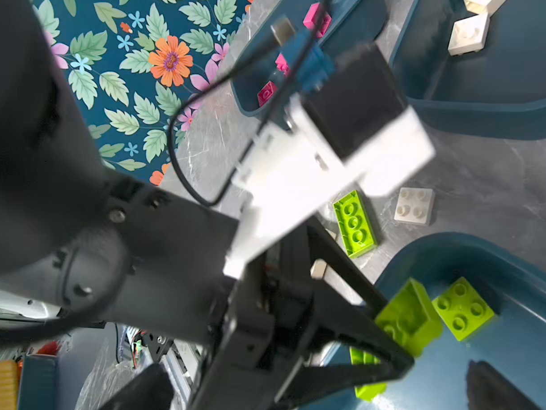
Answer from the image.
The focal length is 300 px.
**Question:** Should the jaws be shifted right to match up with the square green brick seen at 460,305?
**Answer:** yes

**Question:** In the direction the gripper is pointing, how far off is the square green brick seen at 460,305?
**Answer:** around 10.1 centimetres

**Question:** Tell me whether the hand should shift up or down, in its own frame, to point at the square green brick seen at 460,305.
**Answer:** down

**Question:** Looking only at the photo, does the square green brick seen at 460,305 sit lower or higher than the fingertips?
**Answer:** higher

